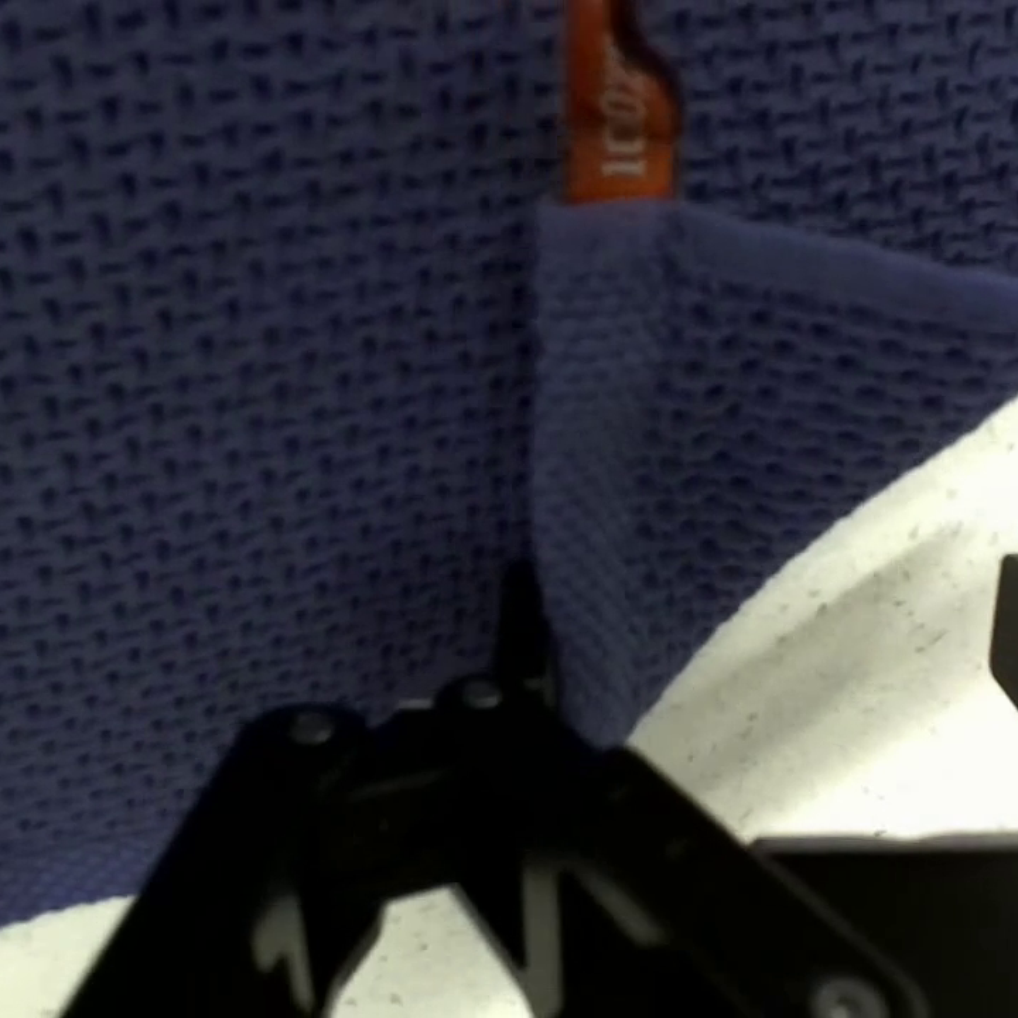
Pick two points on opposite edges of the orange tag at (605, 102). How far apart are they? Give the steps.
True span ~ 1.2 cm
Edges: (564, 102), (676, 102)
Span in pixels = 676 - 564 = 112 px
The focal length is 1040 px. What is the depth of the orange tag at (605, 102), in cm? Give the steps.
Depth = focal length * true span / span in pixels = 1040 * 1.2 / 112 = 11.1 cm
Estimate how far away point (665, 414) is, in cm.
13.1
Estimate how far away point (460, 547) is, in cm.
14.5
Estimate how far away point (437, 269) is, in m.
0.12
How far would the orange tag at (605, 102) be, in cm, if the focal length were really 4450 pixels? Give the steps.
Depth = focal length * true span / span in pixels = 4450 * 1.2 / 112 = 47.7 cm
